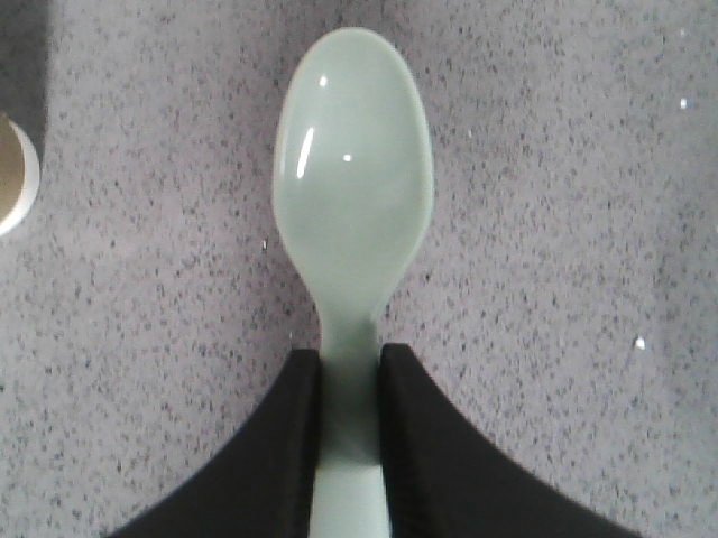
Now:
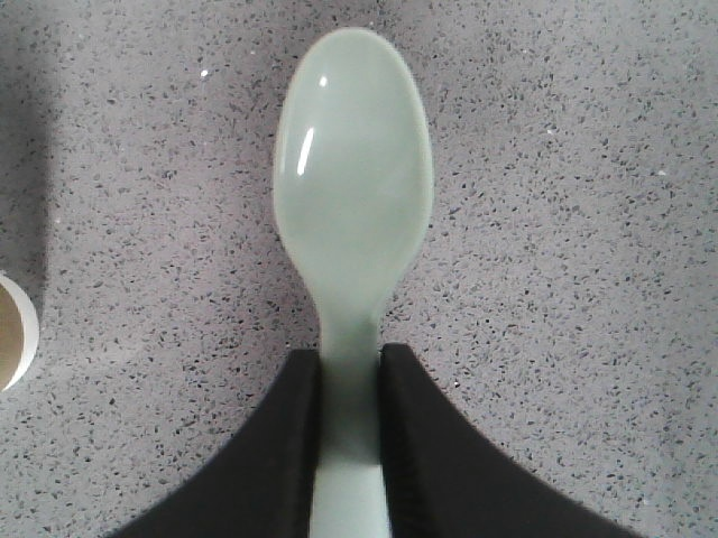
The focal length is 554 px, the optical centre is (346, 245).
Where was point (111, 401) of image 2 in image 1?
[112, 242]
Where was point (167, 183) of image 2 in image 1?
[165, 27]
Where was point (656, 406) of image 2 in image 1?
[651, 245]
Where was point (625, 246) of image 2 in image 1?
[619, 89]
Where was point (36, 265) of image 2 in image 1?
[37, 108]
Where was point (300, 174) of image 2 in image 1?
moved
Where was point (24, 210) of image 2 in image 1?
[25, 55]
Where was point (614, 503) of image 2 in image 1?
[609, 340]
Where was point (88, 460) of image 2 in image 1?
[89, 299]
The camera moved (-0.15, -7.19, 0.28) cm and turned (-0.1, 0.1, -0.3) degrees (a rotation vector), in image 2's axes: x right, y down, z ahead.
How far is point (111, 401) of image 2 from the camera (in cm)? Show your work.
Match in image 1: (112, 242)
Lens distortion: small
Without the rotation = (112, 242) rotated by (0.1, -0.1, 0.3) degrees = (111, 240)
Parallax in y = 240 - 401 = -161 px
Pixels from centre = 240 - 245 = -5 px
Depth = (focal length * move down - pixels from centre * move ahead) / parallax = (554 * (-7.19) - (-5) * 0.28) / (-161) = (-3983.26 - (-1.4)) / (-161) = -3981.86 / (-161) = 24.7 cm
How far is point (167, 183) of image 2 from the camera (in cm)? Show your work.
Match in image 1: (165, 27)
Lens distortion: small
Without the rotation = (165, 27) rotated by (0.1, -0.1, 0.3) degrees = (165, 25)
Parallax in y = 25 - 183 = -158 px
Pixels from centre = 25 - 245 = -220 px
Depth = (focal length * move down - pixels from centre * move ahead) / parallax = (554 * (-7.19) - (-220) * 0.28) / (-158) = (-3983.26 - (-61.6)) / (-158) = -3921.66 / (-158) = 24.8 cm
